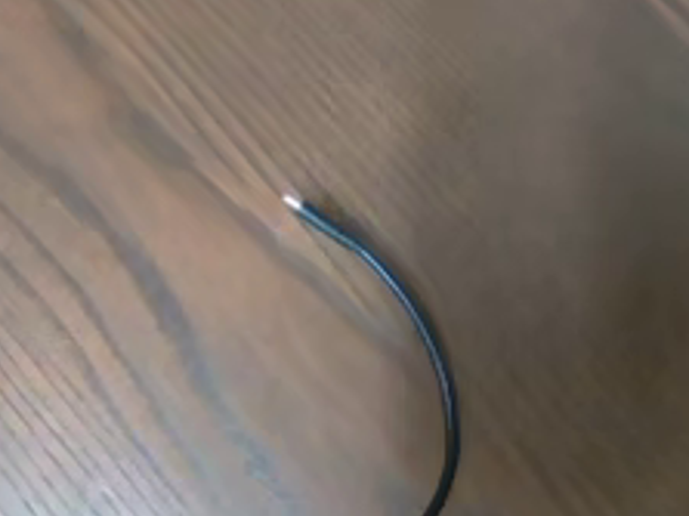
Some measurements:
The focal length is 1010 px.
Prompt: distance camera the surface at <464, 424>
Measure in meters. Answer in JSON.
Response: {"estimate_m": 0.376}

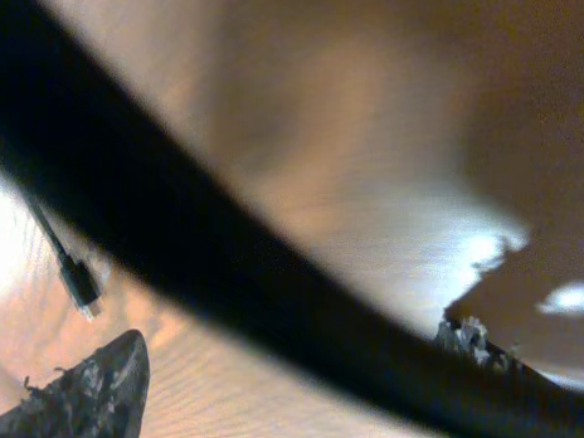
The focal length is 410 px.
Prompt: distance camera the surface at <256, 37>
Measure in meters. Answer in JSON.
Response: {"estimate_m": 0.084}

